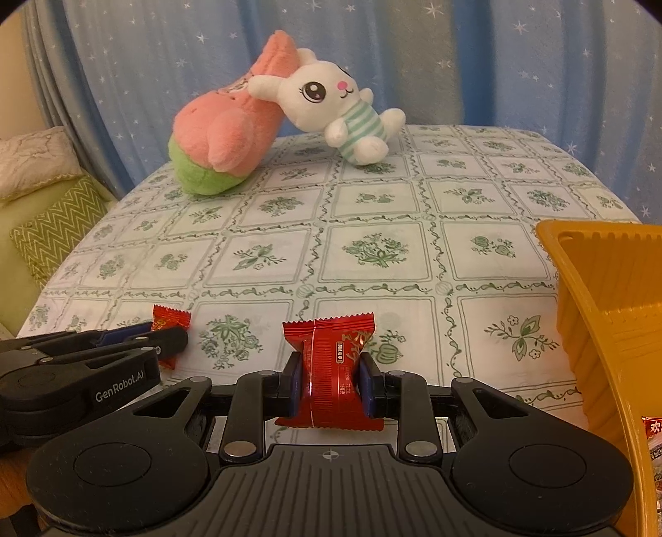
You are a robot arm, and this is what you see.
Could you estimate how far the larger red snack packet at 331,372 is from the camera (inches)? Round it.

about 5 inches

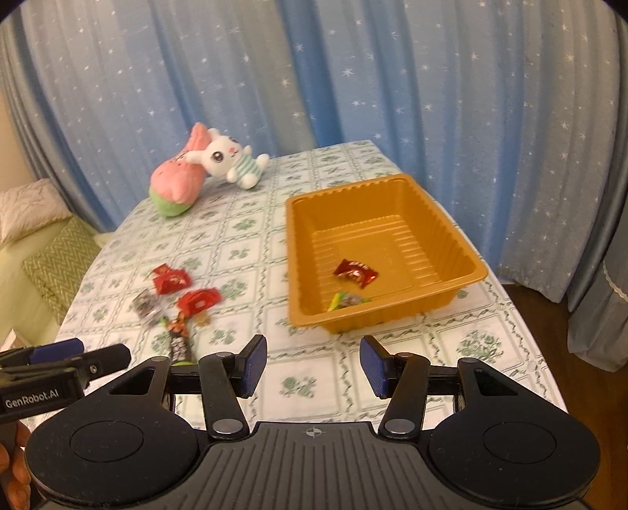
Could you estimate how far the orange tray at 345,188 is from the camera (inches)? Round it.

about 18 inches

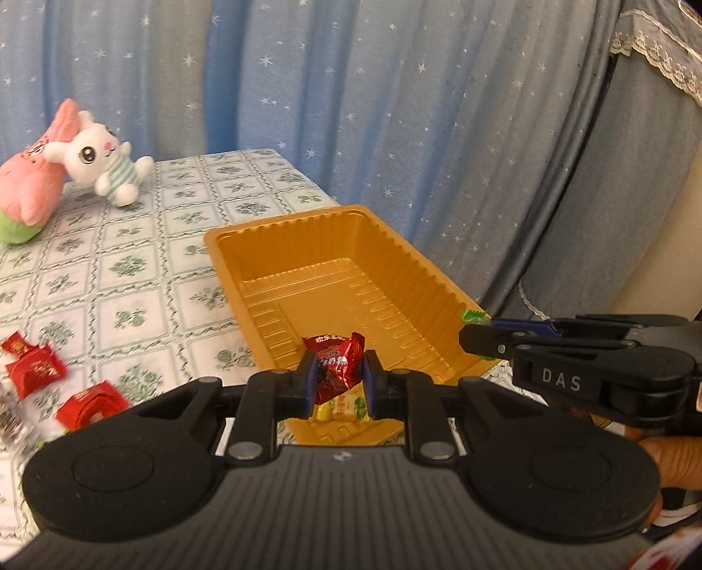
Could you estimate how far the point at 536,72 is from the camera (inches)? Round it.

about 30 inches

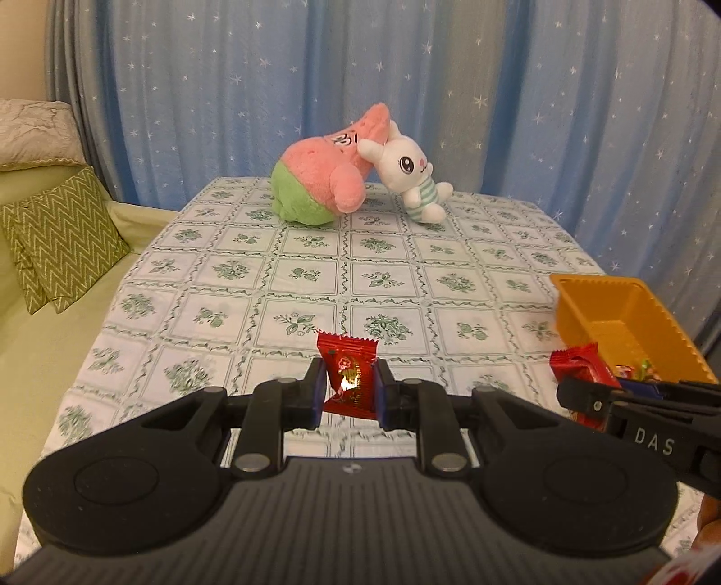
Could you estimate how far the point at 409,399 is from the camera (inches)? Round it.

about 4 inches

